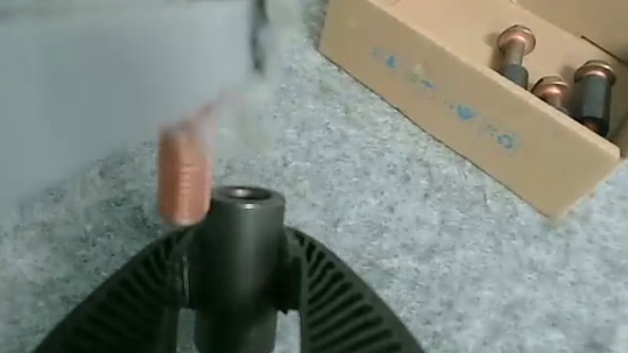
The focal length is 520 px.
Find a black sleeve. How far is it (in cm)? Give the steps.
Location: (233, 269)
Edges: (186, 264), (283, 282)
Span in the image = √((283 − 186)² + (282 − 264)²) = 99 px
Physical span ≈ 2.3 cm
Depth = focal length × physical span / span in the image = 520 × 2.3 / 99 = 12.1 cm
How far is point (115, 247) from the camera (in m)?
0.21
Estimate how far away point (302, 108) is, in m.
0.28
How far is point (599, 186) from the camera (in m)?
0.27
